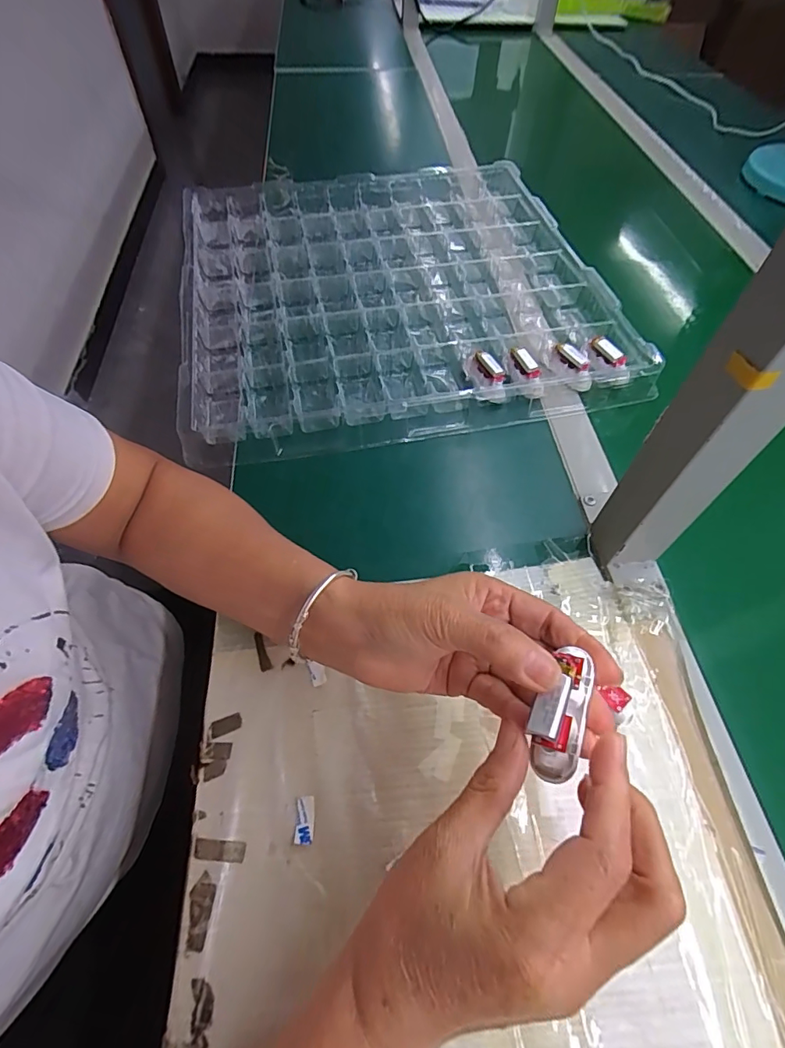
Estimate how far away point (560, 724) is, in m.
0.21
